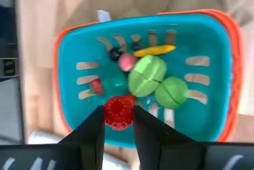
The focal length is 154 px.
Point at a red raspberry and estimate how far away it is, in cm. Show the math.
Position in the image: (118, 113)
Endpoints: (119, 96), (119, 130)
Size in the image = 130 - 96 = 34 px
Actual size ≈ 2.3 cm
Distance = focal length · actual size / size in the image = 154 · 2.3 / 34 = 10.4 cm
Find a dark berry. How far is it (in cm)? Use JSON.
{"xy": [115, 55], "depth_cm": 27.3}
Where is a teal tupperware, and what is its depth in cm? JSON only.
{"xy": [70, 53], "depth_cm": 24.6}
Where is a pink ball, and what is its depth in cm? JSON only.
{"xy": [127, 61], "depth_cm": 25.6}
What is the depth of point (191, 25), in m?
0.17
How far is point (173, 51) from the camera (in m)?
0.26
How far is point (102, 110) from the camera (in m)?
0.10
